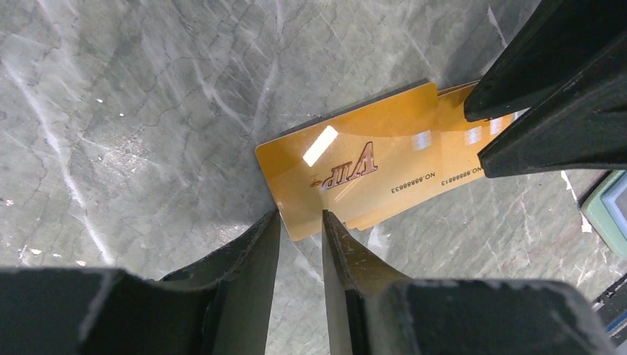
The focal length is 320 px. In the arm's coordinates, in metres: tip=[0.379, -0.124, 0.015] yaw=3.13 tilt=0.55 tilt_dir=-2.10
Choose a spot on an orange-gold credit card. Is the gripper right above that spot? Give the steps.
Orange-gold credit card: pixel (340, 166)
Spot straight below the gripper: (297, 213)
Gap right in the image ~ 0.020 m
Gap up in the image ~ 0.022 m
Image right, in the arm's axes = (cos(yaw), sin(yaw)) = (cos(3.13), sin(3.13)) = (-1.000, 0.012)
Image up, in the arm's axes = (-sin(yaw), cos(yaw)) = (-0.012, -1.000)
Move = gap right * image right + gap up * image up = 0.020 * (-1.000, 0.012) + 0.022 * (-0.012, -1.000) = (-0.020, -0.022) m
New position = tip + move = (0.379, -0.124) + (-0.020, -0.022) = (0.359, -0.146) m
Length of the move = sqrt((-0.020)**2 + (-0.022)**2) = 0.030 m
Lined up (within 0.02 m)? 0.030 >= 0.02, so no
